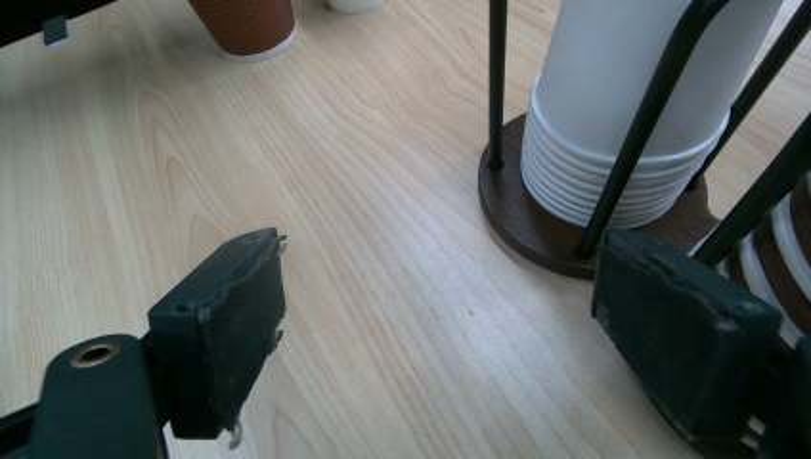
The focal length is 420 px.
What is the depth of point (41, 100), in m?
0.330
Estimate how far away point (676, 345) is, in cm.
7.1
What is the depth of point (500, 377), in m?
0.173
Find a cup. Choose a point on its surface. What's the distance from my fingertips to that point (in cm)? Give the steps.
Where the fingertips would meet: pixel (436, 261), depth ≈ 11.2 cm
Cup: pixel (249, 23), depth ≈ 29.9 cm
Ahead = object depth - fingertip depth = 29.9 - 11.2 = 18.7 cm
Right of the fingertips ≈ -12.0 cm
Down from the fingertips ≈ -15.8 cm
Total distance = sqrt(ahead^2 + right^2 + down^2) = sqrt(18.7^2 + (-12.0)^2 + (-15.8)^2) = 27.3 cm
